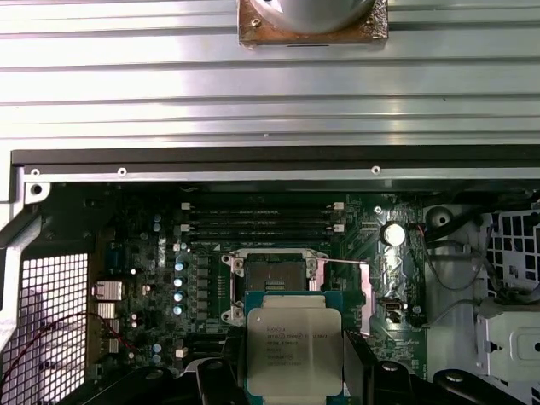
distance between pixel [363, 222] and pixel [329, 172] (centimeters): 16.1
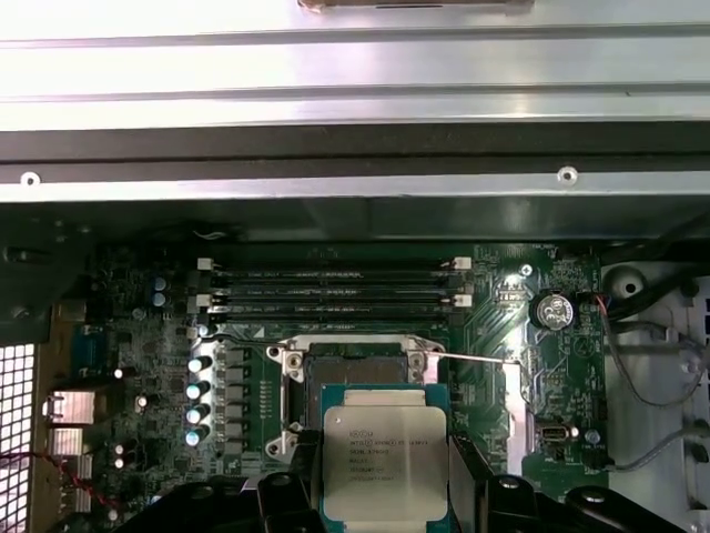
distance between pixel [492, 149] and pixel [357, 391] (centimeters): 9.3
